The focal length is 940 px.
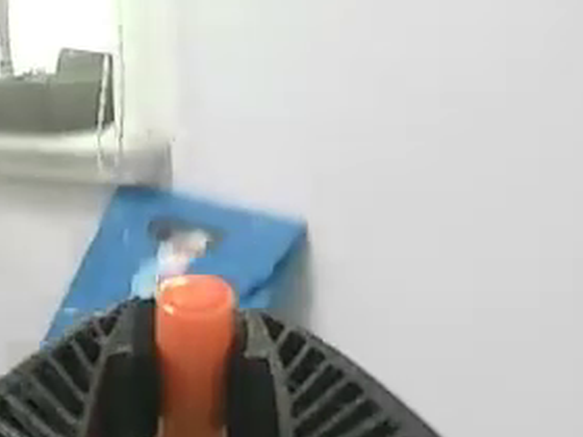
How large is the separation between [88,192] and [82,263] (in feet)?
0.208

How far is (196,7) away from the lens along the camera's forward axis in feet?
2.236

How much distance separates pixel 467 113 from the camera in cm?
56.0

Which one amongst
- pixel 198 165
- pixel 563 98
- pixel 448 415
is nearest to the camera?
pixel 563 98

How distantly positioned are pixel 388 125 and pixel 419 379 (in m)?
0.163

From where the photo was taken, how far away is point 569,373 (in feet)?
1.795

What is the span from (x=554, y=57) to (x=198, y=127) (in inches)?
11.07

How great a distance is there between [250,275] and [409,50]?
187 mm

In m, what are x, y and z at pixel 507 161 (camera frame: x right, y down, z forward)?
(0.125, -0.034, 0.549)

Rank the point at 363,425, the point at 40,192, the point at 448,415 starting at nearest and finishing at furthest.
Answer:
the point at 363,425, the point at 448,415, the point at 40,192

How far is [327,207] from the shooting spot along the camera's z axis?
63.5cm

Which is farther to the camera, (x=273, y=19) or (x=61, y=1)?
(x=61, y=1)

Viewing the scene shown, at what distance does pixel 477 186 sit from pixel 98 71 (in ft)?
1.145

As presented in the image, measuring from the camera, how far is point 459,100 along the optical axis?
22.10 inches

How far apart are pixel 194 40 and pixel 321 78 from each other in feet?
0.395

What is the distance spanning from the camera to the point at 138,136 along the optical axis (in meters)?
0.709

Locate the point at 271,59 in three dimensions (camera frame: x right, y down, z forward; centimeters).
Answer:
(-1.4, -11.1, 64.5)

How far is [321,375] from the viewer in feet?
0.369

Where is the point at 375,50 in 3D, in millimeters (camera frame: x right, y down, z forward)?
(54, -107, 592)

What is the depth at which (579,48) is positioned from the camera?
511 millimetres

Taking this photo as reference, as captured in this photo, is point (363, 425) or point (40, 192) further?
point (40, 192)

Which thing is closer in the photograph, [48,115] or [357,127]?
[357,127]

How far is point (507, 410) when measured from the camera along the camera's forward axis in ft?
1.890
